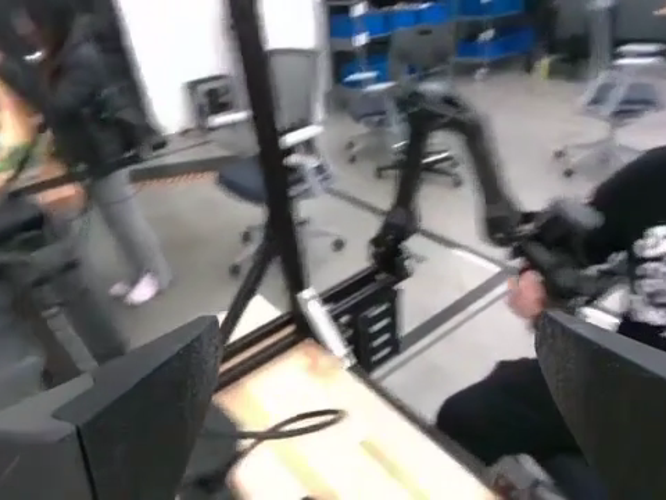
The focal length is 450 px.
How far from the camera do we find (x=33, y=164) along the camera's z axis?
6.529ft

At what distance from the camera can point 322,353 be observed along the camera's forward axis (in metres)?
0.816

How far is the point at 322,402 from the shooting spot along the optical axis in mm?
717

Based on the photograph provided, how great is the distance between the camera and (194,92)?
5.093 metres

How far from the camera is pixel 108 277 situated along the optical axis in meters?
2.721

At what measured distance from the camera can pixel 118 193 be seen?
7.602 ft

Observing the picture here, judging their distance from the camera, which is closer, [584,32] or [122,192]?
[122,192]

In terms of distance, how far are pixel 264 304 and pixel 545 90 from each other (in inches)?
212.16

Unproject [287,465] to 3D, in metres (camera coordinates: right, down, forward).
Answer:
(-0.063, 0.303, 0.626)

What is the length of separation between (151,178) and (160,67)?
148.9cm

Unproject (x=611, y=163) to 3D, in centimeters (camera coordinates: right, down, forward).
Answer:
(209.8, -65.3, 336.4)

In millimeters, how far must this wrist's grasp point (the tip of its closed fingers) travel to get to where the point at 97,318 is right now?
408

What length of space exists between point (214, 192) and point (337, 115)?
200.2 cm

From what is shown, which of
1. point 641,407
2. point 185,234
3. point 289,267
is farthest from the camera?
point 185,234

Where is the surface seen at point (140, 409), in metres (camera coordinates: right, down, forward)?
(-0.031, 0.026, 0.072)

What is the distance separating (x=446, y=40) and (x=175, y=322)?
2874 millimetres

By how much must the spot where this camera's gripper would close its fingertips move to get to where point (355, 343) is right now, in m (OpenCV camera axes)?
(0.037, 0.177, 0.833)

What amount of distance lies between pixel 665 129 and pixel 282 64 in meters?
3.491

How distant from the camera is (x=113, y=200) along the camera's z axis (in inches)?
91.01

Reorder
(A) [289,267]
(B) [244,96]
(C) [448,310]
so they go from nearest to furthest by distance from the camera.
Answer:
(B) [244,96], (A) [289,267], (C) [448,310]

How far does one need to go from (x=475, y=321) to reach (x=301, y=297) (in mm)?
1524

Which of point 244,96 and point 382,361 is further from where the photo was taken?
point 382,361

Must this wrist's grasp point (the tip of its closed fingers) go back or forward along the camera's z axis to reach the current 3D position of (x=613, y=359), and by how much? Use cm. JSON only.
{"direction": "back", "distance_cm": 3.0}

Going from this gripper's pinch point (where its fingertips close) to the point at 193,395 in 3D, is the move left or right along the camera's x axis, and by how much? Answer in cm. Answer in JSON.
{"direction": "left", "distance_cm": 3.9}

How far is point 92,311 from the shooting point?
1.419ft

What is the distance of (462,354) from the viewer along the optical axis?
193.9cm
